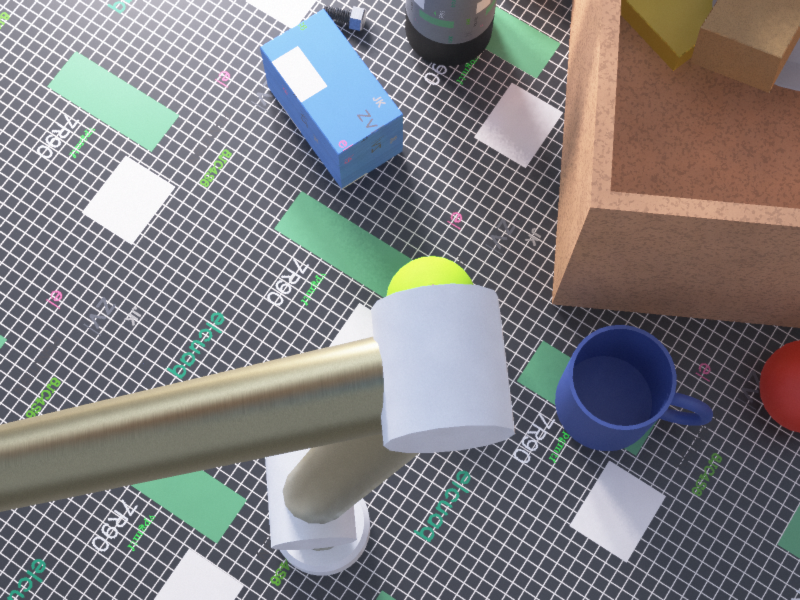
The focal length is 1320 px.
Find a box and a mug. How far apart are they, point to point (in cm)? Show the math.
Box: pixel (333, 98), depth: about 104.5 cm
Mug: pixel (621, 389), depth: about 104.9 cm
Offset in the image plane: about 32.5 cm
Depth offset = 104.9 - 104.5 = 0.4 cm
Straight-line distance = sqrt(offset in the image plane^2 + depth offset^2) = sqrt(32.5^2 + 0.4^2) = 32.5 cm
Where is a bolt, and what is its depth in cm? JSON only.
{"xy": [348, 16], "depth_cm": 113.3}
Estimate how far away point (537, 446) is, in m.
1.039
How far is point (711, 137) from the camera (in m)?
1.114
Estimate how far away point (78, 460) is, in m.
0.614
